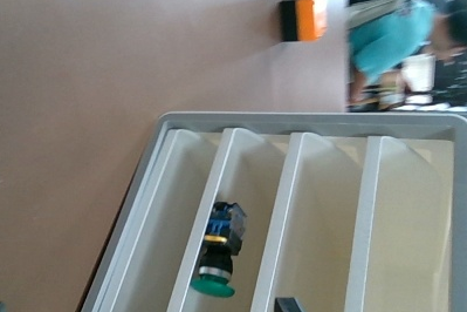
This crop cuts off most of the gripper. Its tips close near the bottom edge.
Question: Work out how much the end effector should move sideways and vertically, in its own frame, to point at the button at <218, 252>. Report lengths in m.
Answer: right by 0.050m / down by 0.055m

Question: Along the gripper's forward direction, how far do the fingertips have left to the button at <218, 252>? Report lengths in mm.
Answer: approximately 221mm

